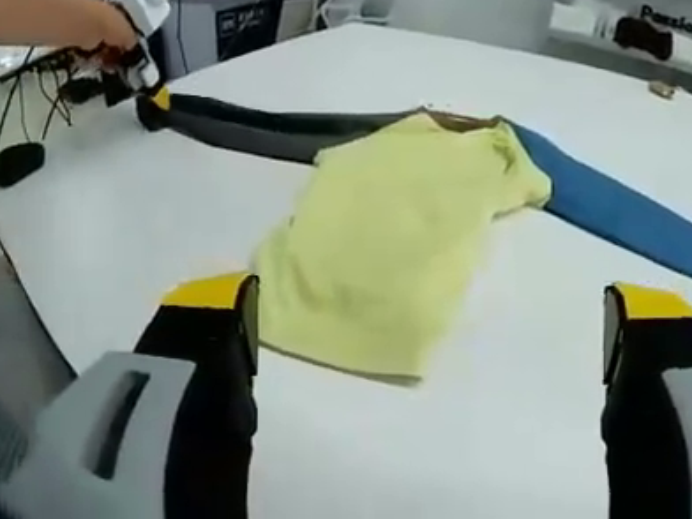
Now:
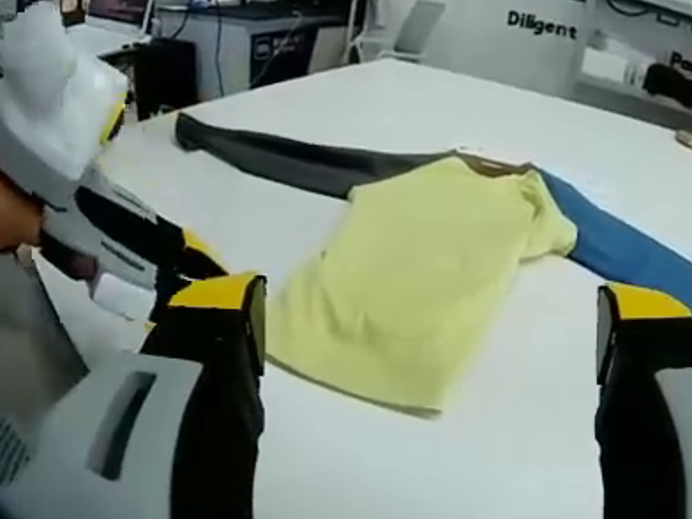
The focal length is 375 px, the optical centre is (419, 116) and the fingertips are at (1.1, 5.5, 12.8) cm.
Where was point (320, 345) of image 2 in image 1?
[291, 315]
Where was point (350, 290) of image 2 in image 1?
[320, 257]
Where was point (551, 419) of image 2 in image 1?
[538, 378]
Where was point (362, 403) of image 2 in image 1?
[339, 373]
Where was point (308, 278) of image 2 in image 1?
[276, 247]
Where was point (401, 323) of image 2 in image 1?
[374, 289]
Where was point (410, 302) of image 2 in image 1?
[382, 267]
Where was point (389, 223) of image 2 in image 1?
[357, 186]
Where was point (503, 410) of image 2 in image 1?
[487, 372]
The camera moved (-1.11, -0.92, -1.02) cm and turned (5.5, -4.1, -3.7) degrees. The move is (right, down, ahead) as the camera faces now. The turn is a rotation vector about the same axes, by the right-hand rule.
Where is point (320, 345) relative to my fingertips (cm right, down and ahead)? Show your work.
Same point in image 1: (291, 315)
Lens distortion: too large to triangulate
Depth ≈ 22.5 cm
Right of the camera ≈ -7.1 cm
Down from the camera ≈ 16.4 cm
Offset = (right, down, depth) - fingertips = (-7.1, 16.4, 22.5) - (1.1, 5.5, 12.8) = (-8.2, 10.9, 9.7) cm
Is that point where the fingertips would close? no
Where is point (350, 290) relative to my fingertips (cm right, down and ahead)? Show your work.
Same point in image 1: (320, 257)
Lens distortion: too large to triangulate
Depth ≈ 27.6 cm
Right of the camera ≈ -5.6 cm
Down from the camera ≈ 14.1 cm
Offset = (right, down, depth) - fingertips = (-5.6, 14.1, 27.6) - (1.1, 5.5, 12.8) = (-6.7, 8.6, 14.8) cm
Is that point where the fingertips would close? no
